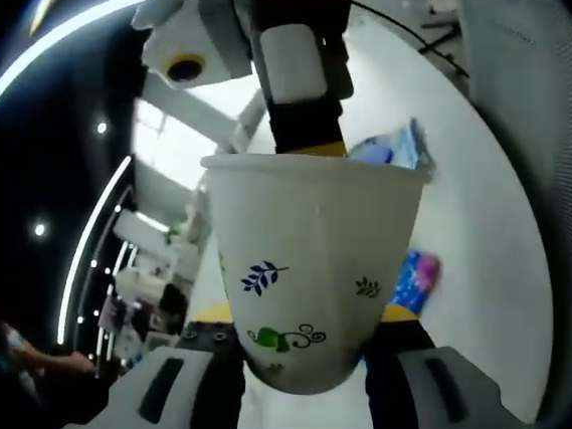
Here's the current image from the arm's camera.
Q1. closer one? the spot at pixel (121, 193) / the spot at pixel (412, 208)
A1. spot at pixel (412, 208)

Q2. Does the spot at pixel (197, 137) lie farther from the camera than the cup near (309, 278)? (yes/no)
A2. Yes

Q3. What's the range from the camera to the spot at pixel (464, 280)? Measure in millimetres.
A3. 133

